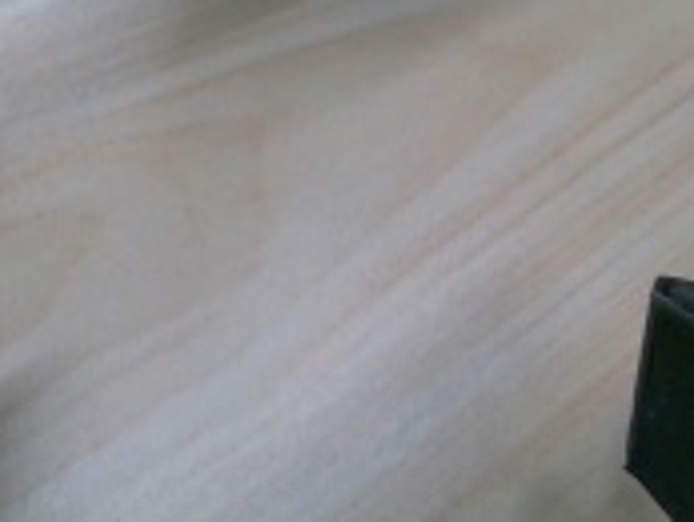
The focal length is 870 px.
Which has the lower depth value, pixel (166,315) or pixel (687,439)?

pixel (687,439)

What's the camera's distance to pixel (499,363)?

0.125 m

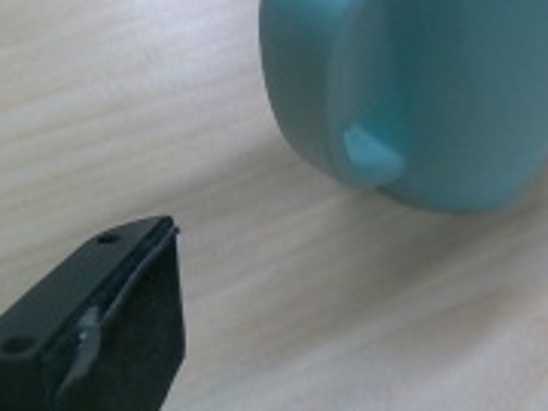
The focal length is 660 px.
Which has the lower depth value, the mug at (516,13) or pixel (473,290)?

the mug at (516,13)

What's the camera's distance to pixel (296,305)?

0.167 m

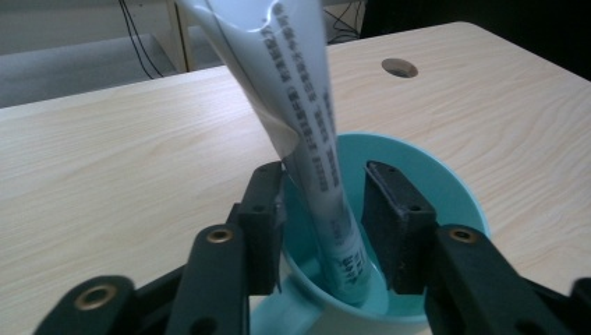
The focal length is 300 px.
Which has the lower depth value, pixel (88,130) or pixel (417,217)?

pixel (417,217)

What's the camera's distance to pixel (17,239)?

0.200 m

